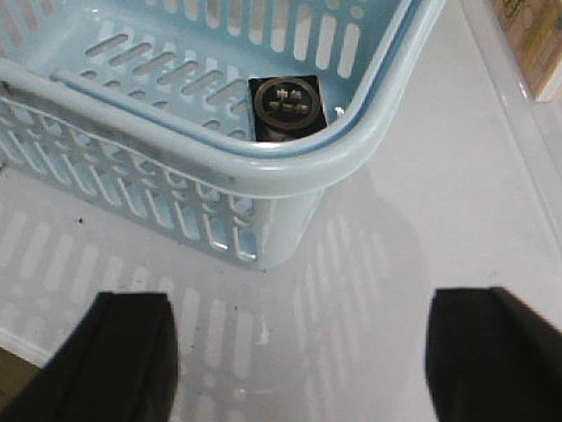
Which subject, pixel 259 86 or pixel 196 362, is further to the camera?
pixel 259 86

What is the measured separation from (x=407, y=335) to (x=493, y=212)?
0.12m

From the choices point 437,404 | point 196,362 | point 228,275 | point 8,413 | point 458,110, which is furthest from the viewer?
point 458,110

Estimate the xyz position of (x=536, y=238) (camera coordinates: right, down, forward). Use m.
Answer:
(0.183, 0.019, 0.465)

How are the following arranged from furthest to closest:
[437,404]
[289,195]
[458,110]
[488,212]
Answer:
1. [458,110]
2. [488,212]
3. [289,195]
4. [437,404]

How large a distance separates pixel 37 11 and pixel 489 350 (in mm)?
480

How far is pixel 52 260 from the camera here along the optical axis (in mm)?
440

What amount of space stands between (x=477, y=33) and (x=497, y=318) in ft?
1.65

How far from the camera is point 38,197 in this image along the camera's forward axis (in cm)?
46.1

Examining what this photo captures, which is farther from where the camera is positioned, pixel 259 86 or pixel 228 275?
pixel 259 86

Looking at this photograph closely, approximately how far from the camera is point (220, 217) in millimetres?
369

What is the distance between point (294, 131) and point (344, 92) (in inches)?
2.50

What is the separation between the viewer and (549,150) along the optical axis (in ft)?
1.65

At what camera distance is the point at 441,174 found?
48.7 centimetres

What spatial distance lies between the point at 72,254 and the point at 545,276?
1.065 feet

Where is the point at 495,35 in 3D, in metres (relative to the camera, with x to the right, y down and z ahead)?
(0.188, -0.153, 0.555)

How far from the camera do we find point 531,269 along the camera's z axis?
0.45 m

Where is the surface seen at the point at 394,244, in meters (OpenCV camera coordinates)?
(0.080, 0.024, 0.457)

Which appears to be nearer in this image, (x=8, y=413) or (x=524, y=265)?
(x=8, y=413)

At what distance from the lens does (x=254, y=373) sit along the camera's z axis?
0.41 m

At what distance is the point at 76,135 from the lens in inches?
13.82

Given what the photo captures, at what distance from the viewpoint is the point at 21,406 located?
0.09m
